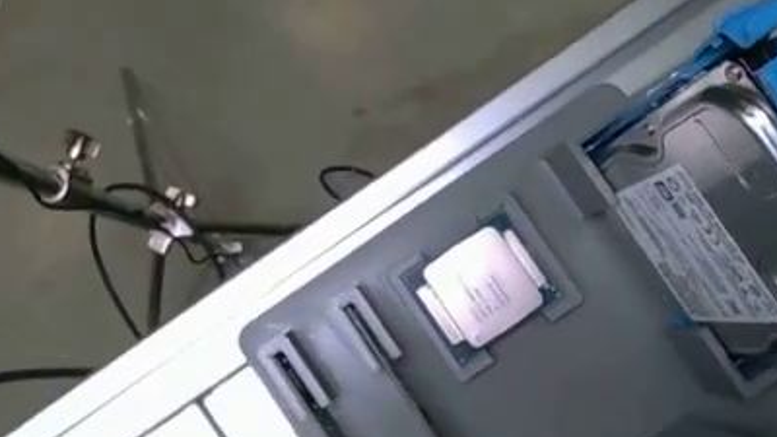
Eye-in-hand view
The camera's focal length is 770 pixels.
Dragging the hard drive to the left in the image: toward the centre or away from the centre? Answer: toward the centre
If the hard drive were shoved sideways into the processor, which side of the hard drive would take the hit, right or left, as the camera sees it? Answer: left
